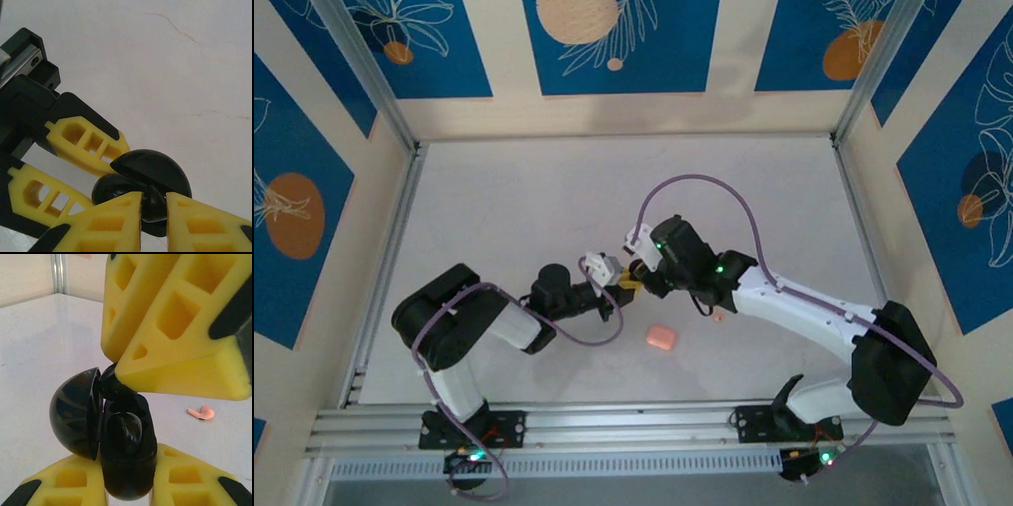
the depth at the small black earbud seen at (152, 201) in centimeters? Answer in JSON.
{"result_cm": 9.5}

